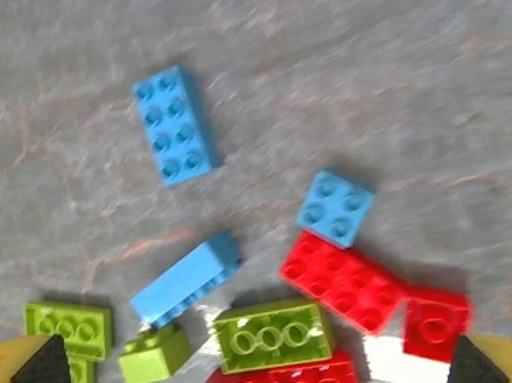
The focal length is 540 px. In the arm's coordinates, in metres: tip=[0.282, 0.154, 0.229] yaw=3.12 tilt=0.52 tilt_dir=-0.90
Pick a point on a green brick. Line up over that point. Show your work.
Green brick: at (273, 335)
Spot straight below the gripper: (389, 198)
Error right in the image ≈ -0.061 m
Error up in the image ≈ -0.081 m
Image right, in the arm's axes = (cos(yaw), sin(yaw)) = (cos(3.12), sin(3.12)) = (-1.000, 0.022)
Image up, in the arm's axes = (-sin(yaw), cos(yaw)) = (-0.022, -1.000)
Move = error right × image right + error up × image up = -0.061 × (-1.000, 0.022) + (-0.081) × (-0.022, -1.000) = (0.063, 0.080) m
Goal = tip + move = (0.282, 0.154) + (0.063, 0.080) = (0.345, 0.234) m
Length of the move = √(0.063² + 0.080²) = 0.102 m
Lined up before moving (within 0.02 m)? 0.102 ≥ 0.02, so no
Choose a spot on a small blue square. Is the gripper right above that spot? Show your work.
Small blue square: at (335, 207)
Spot straight below the gripper: (389, 198)
Error right in the image ≈ -0.026 m
Error up in the image ≈ -0.004 m
Image right, in the arm's axes = (cos(yaw), sin(yaw)) = (cos(3.12), sin(3.12)) = (-1.000, 0.022)
Image up, in the arm's axes = (-sin(yaw), cos(yaw)) = (-0.022, -1.000)
Move = error right × image right + error up × image up = -0.026 × (-1.000, 0.022) + (-0.004) × (-0.022, -1.000) = (0.026, 0.003) m
Goal = tip + move = (0.282, 0.154) + (0.026, 0.003) = (0.308, 0.157) m
Length of the move = √(0.026² + 0.003²) = 0.026 m
Lined up (within 0.02 m)? 0.026 ≥ 0.02, so no
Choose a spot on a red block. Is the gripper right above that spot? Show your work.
Red block: at (344, 280)
Spot straight below the gripper: (389, 198)
Error right in the image ≈ -0.021 m
Error up in the image ≈ -0.043 m
Image right, in the arm's axes = (cos(yaw), sin(yaw)) = (cos(3.12), sin(3.12)) = (-1.000, 0.022)
Image up, in the arm's axes = (-sin(yaw), cos(yaw)) = (-0.022, -1.000)
Move = error right × image right + error up × image up = -0.021 × (-1.000, 0.022) + (-0.043) × (-0.022, -1.000) = (0.022, 0.043) m
Goal = tip + move = (0.282, 0.154) + (0.022, 0.043) = (0.304, 0.197) m
Length of the move = √(0.022² + 0.043²) = 0.048 m
Lined up (within 0.02 m)? 0.048 ≥ 0.02, so no
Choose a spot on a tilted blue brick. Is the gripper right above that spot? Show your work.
Tilted blue brick: at (185, 277)
Spot straight below the gripper: (389, 198)
Error right in the image ≈ -0.109 m
Error up in the image ≈ -0.046 m
Image right, in the arm's axes = (cos(yaw), sin(yaw)) = (cos(3.12), sin(3.12)) = (-1.000, 0.022)
Image up, in the arm's axes = (-sin(yaw), cos(yaw)) = (-0.022, -1.000)
Move = error right × image right + error up × image up = -0.109 × (-1.000, 0.022) + (-0.046) × (-0.022, -1.000) = (0.110, 0.044) m
Goal = tip + move = (0.282, 0.154) + (0.110, 0.044) = (0.392, 0.198) m
Length of the move = √(0.110² + 0.044²) = 0.118 m
Lined up (within 0.02 m)? 0.118 ≥ 0.02, so no
